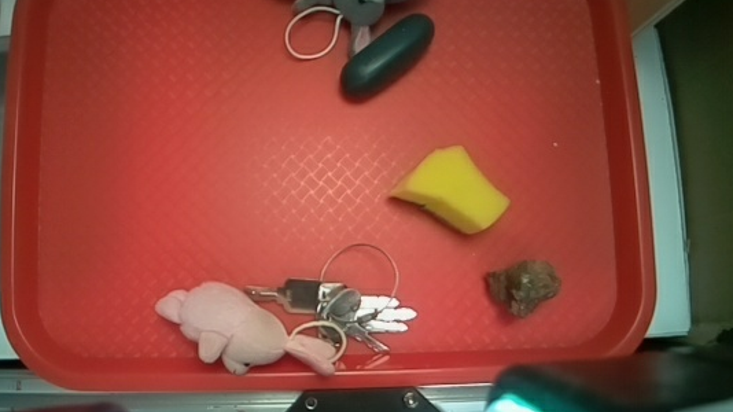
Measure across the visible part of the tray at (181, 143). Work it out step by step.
Real size ≈ 42.4 cm
Edges: (3, 164), (644, 164)
Apparent size = 644 - 3 = 641 px
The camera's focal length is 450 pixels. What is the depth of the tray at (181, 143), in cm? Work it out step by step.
Depth = focal length × real size / apparent size = 450 × 42.4 / 641 = 29.8 cm
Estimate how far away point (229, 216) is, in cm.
29.8
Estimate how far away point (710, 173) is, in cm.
29.1
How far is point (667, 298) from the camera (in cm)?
30.6
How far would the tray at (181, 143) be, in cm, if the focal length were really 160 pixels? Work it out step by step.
Depth = focal length × real size / apparent size = 160 × 42.4 / 641 = 10.6 cm
